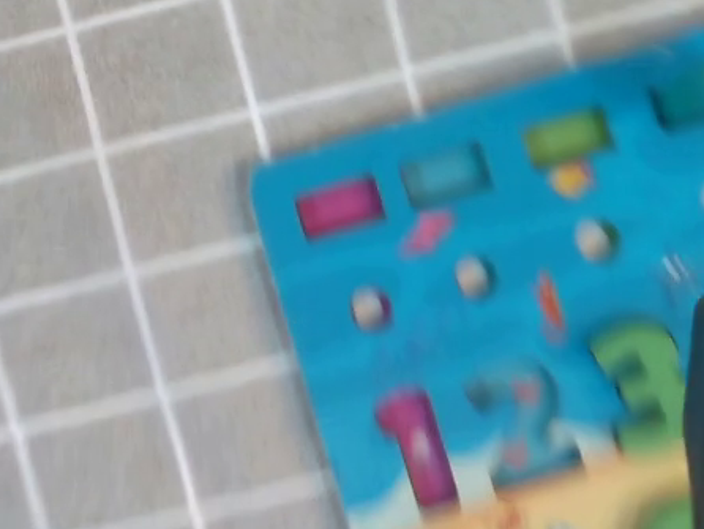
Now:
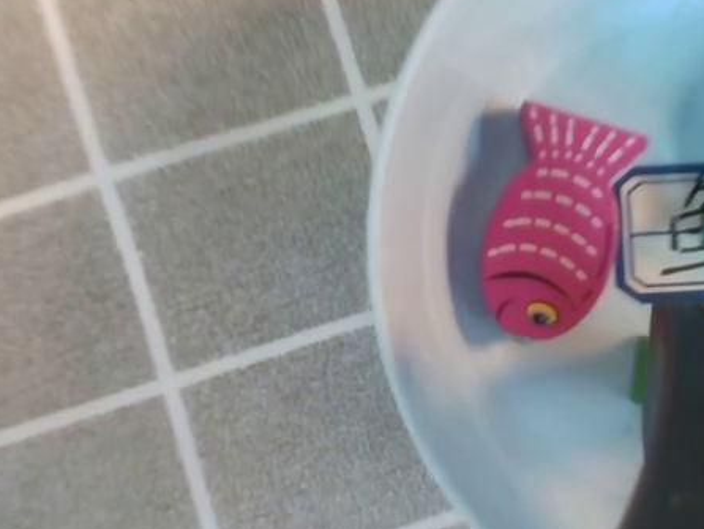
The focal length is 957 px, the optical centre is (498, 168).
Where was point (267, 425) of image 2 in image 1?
out of view
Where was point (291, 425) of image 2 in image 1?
out of view
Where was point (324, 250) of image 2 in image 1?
out of view
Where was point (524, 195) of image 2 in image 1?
out of view
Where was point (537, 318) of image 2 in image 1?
out of view
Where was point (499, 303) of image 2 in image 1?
out of view
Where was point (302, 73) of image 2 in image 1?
out of view
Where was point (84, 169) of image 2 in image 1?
out of view
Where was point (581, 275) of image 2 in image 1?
out of view
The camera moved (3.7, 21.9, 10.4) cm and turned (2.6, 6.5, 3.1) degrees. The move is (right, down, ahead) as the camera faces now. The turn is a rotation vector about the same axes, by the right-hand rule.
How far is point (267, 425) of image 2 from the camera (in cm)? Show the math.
In image 1: out of view, so can't triangulate
Depth ~ 17.3 cm
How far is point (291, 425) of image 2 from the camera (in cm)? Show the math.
In image 1: out of view, so can't triangulate
Depth ~ 17.4 cm
